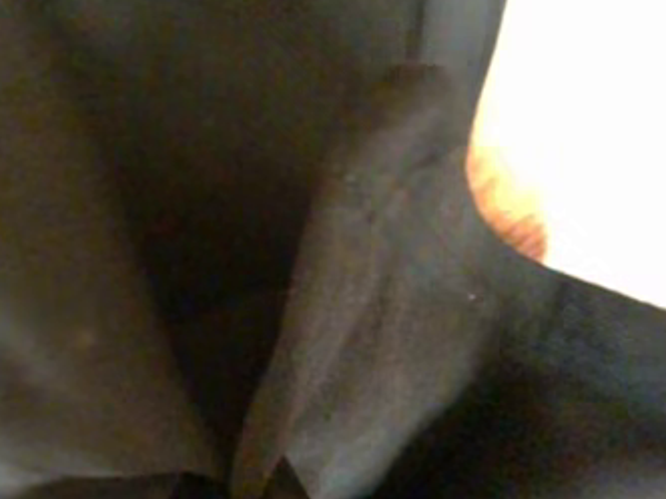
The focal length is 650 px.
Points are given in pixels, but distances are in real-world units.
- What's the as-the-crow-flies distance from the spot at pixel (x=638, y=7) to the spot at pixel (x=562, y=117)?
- roughly 3.0 centimeters
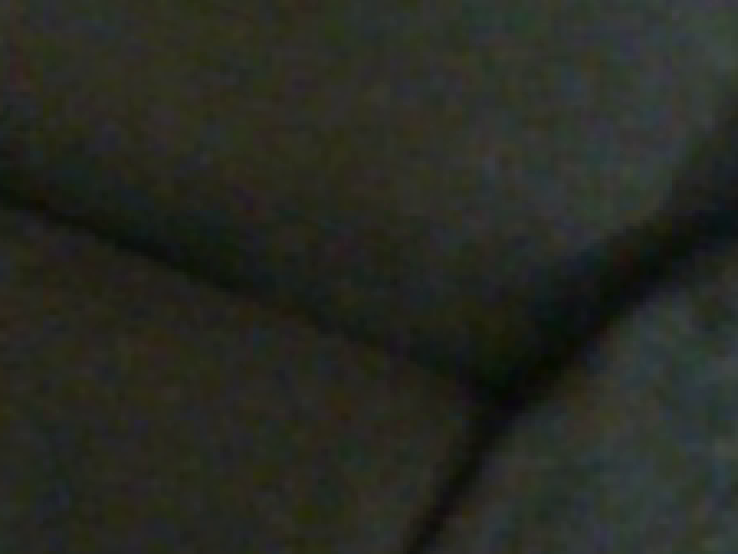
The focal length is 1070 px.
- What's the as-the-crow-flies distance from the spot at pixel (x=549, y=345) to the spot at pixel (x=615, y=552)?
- roughly 1.7 centimeters
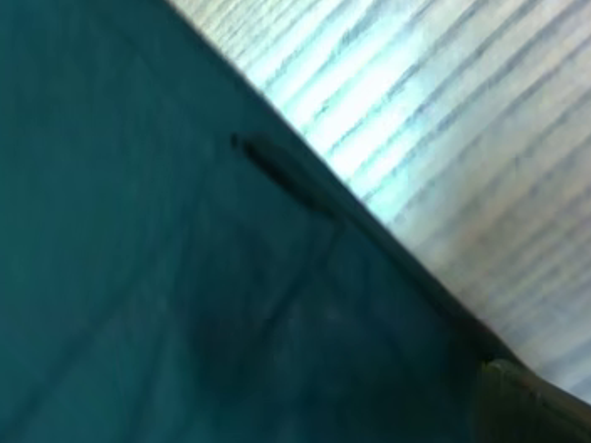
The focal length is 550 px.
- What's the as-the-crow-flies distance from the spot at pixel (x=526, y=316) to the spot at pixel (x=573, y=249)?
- roughly 2.4 centimeters
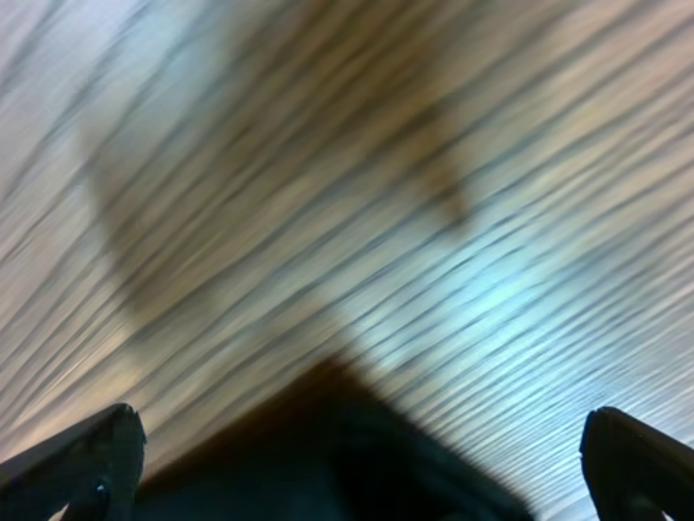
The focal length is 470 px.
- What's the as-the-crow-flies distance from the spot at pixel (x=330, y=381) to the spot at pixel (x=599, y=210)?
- roughly 9.0 centimeters
